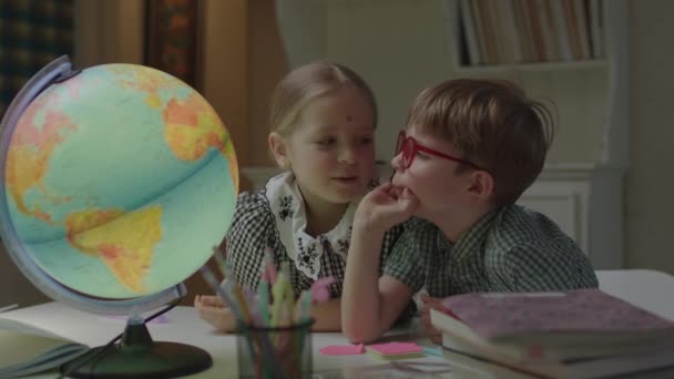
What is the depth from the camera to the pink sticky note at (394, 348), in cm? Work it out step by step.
Edges: (367, 349), (421, 347)
Real span across the line of sight ≈ 7.7 cm
Span in pixels = √((421 − 367)² + (349 − 347)²) = 54 px
Focal length ≈ 790 px
Distance from the camera = focal length × real span ÷ span in pixels = 790 × 7.7 ÷ 54 = 112.6 cm
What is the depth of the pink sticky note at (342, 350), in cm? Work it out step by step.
Edges: (319, 350), (364, 349)
Real span across the line of sight ≈ 6.6 cm
Span in pixels = √((364 − 319)² + (350 − 349)²) = 45 px
Distance from the camera = focal length × real span ÷ span in pixels = 790 × 6.6 ÷ 45 = 115.9 cm
